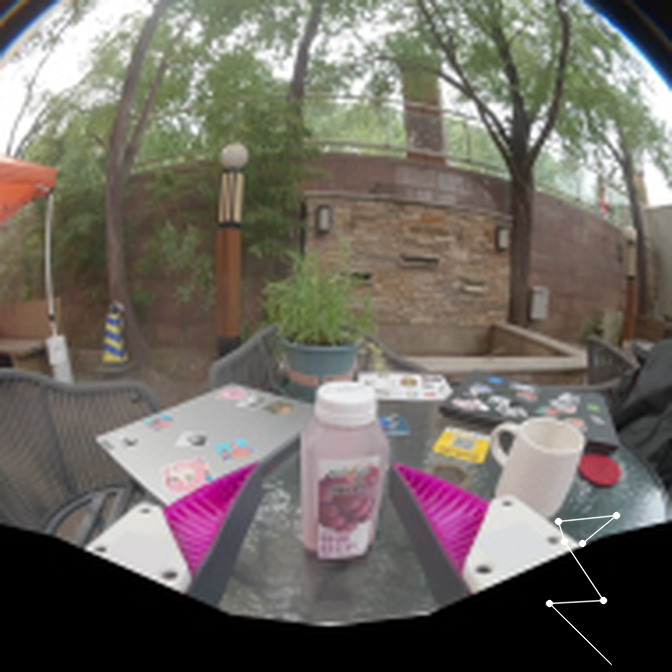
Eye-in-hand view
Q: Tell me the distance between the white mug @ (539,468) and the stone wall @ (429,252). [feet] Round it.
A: 11 feet
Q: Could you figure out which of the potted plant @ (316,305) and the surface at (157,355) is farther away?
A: The surface at (157,355)
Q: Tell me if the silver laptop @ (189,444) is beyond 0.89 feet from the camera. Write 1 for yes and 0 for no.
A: 1
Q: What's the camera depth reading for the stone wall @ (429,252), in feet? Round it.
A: 11 feet
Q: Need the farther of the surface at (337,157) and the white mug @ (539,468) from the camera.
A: The surface at (337,157)
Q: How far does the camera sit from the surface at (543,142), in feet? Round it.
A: 9 feet
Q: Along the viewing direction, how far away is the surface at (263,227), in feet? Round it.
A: 9 feet
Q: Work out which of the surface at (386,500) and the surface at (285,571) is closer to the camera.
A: The surface at (285,571)
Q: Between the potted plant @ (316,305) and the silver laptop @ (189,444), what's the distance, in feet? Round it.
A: 1 foot
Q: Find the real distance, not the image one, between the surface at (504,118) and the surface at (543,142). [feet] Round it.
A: 2 feet
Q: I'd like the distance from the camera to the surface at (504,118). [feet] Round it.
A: 9 feet
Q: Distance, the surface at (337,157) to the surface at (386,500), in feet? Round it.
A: 11 feet
